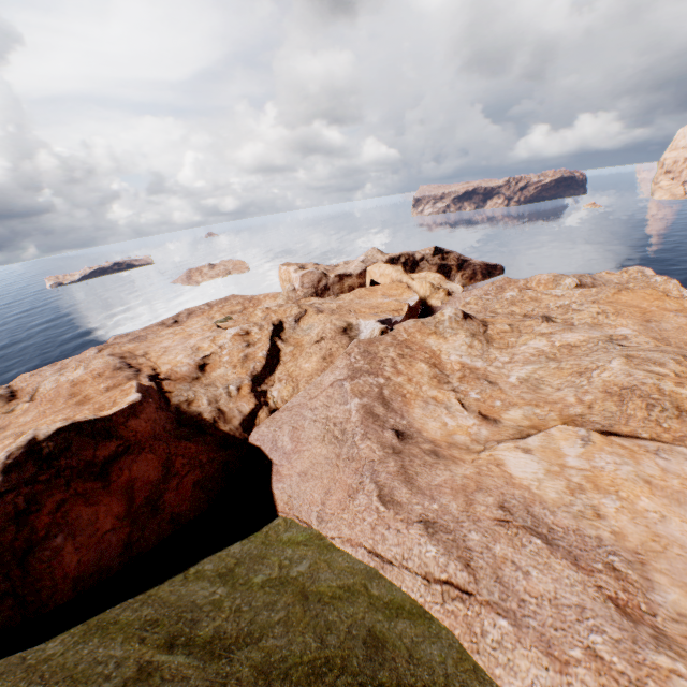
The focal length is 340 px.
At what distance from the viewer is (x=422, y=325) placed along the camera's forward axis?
37125 mm

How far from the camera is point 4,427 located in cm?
2706

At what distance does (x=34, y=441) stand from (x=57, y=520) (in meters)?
3.64

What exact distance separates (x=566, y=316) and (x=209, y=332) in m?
43.0

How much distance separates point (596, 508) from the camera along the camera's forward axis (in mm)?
15281

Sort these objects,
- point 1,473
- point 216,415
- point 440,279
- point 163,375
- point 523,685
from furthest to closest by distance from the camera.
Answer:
point 440,279
point 163,375
point 216,415
point 1,473
point 523,685

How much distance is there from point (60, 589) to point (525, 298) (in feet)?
156

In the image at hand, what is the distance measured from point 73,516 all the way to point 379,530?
528 inches

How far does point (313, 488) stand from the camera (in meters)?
21.3

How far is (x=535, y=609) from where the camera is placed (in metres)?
12.0

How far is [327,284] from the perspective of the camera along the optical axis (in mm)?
69938

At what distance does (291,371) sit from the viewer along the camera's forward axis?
36500 millimetres

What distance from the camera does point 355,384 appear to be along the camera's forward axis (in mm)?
26984

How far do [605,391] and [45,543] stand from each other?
99.1ft

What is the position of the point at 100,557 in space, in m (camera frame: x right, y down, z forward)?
(-10.46, 9.21, 14.77)

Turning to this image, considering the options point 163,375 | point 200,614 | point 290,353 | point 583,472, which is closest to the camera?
point 200,614

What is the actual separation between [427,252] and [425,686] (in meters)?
77.2

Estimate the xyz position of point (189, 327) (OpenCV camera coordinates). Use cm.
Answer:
(-2281, -231, 5088)

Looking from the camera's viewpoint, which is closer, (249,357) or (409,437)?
(409,437)

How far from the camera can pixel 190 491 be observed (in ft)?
69.7

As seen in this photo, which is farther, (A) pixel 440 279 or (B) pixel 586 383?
(A) pixel 440 279

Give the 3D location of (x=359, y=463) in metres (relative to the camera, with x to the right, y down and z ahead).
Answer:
(0.93, 7.13, 20.47)
